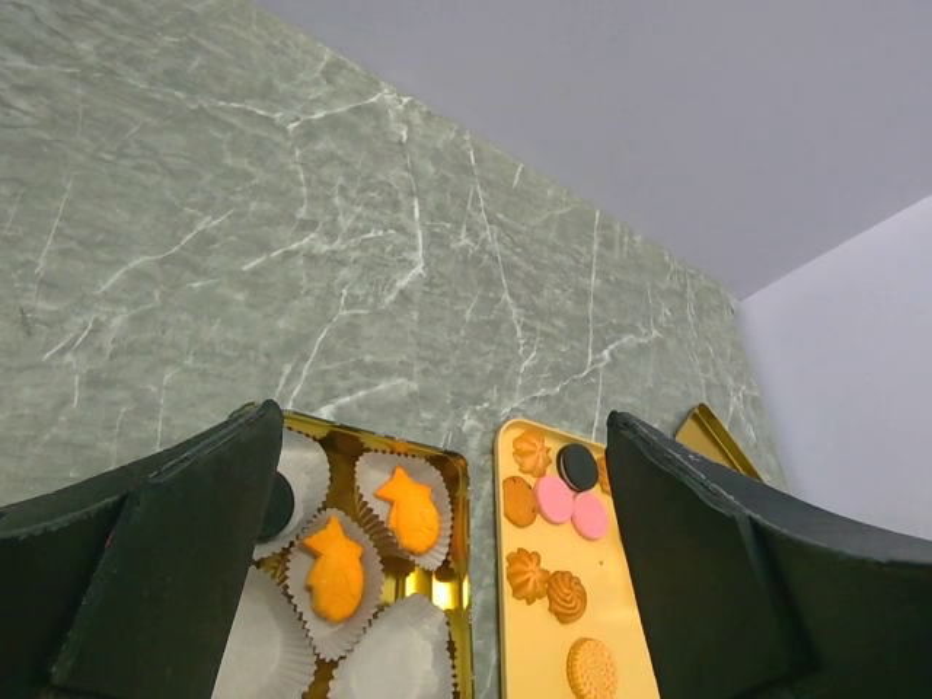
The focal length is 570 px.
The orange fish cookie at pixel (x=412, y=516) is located 27.9 cm from the end effector's fingertips.
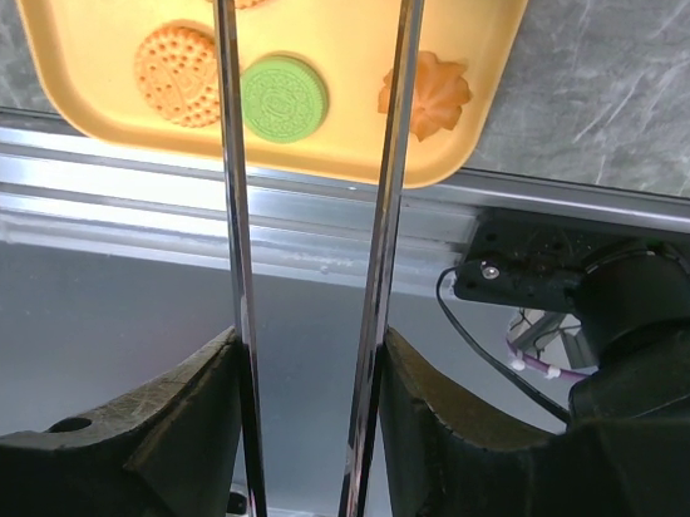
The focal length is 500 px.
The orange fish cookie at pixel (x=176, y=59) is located 16.2 cm from the end effector's fingertips.
